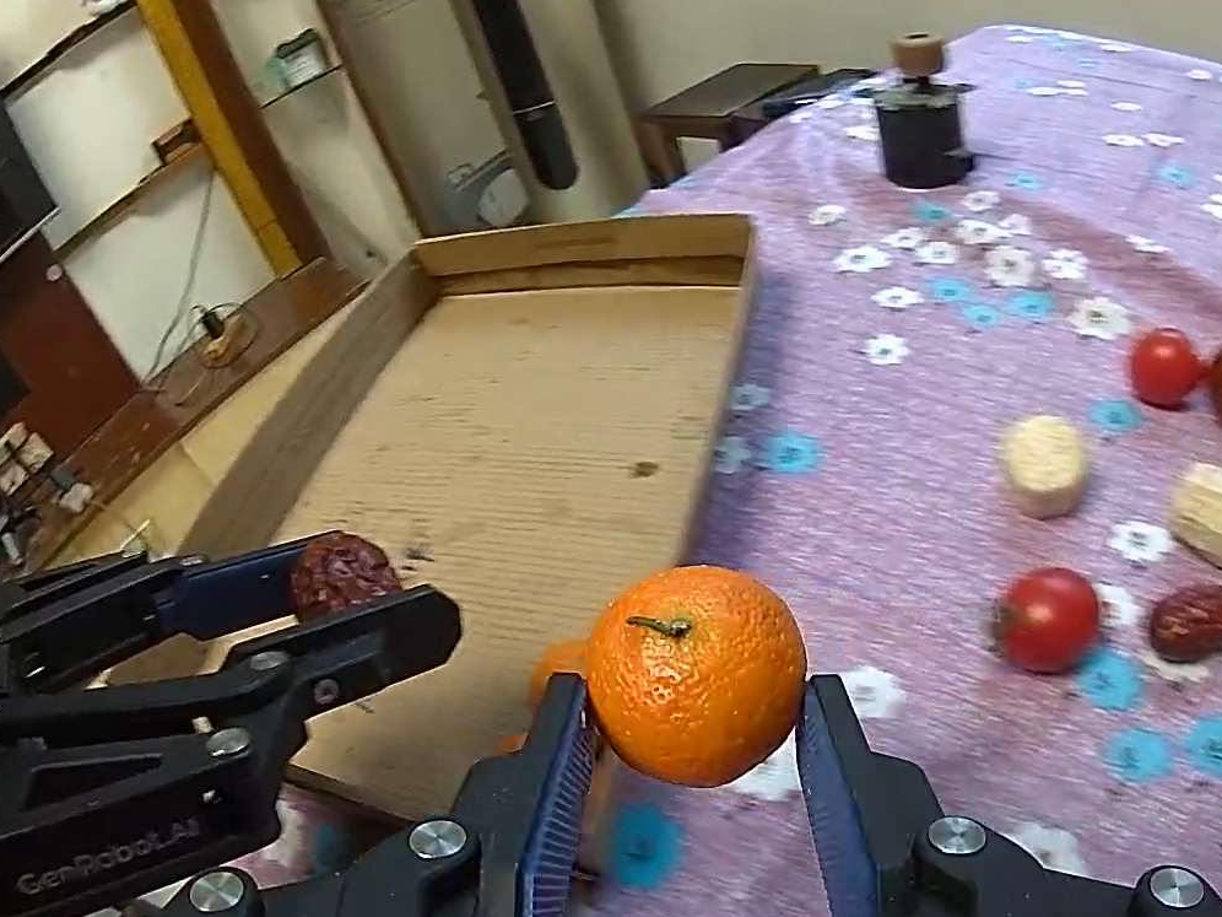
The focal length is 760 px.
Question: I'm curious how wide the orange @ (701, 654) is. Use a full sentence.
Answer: Side to side, the width of the orange @ (701, 654) is about 1.3 inches.

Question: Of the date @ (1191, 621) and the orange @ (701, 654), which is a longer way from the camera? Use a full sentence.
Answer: Of the two, the date @ (1191, 621) and the orange @ (701, 654), the farther is the date.

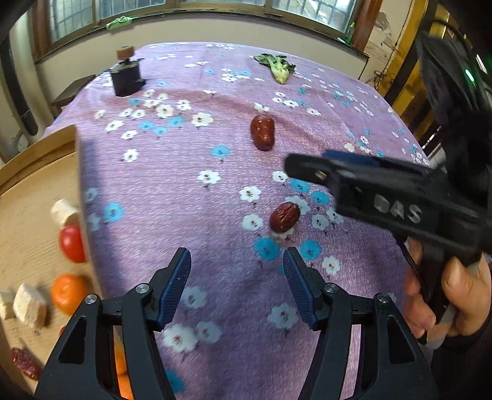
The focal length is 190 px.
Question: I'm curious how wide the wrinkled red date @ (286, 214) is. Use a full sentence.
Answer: Side to side, the width of the wrinkled red date @ (286, 214) is about 0.9 inches.

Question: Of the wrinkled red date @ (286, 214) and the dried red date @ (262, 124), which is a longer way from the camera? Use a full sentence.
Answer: Of the two, the wrinkled red date @ (286, 214) and the dried red date @ (262, 124), the farther is the dried red date.

